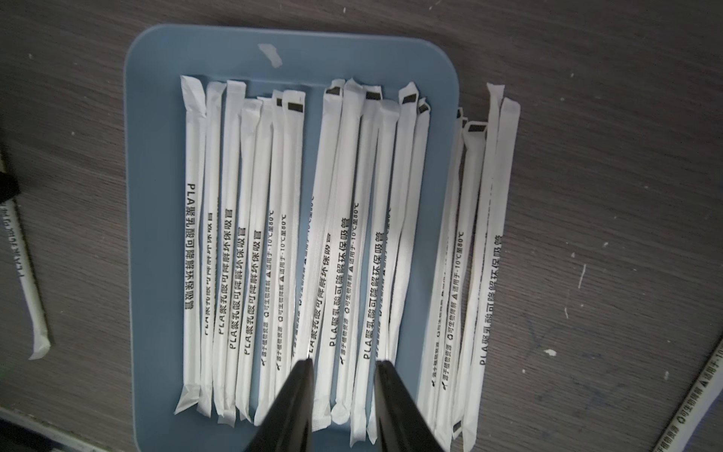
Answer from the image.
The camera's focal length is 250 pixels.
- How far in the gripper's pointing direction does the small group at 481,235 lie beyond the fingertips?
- That'd be 9.0 cm.
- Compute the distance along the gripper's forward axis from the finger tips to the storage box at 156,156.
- Around 9.2 cm to go.
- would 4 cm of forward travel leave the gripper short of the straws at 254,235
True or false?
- true
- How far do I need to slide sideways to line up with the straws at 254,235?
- It's 7.2 cm to the left.
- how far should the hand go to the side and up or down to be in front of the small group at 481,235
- The offset is 8.7 cm to the right and 0.6 cm up.
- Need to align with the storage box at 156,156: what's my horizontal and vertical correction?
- 12.1 cm to the left and 5.5 cm up should do it.
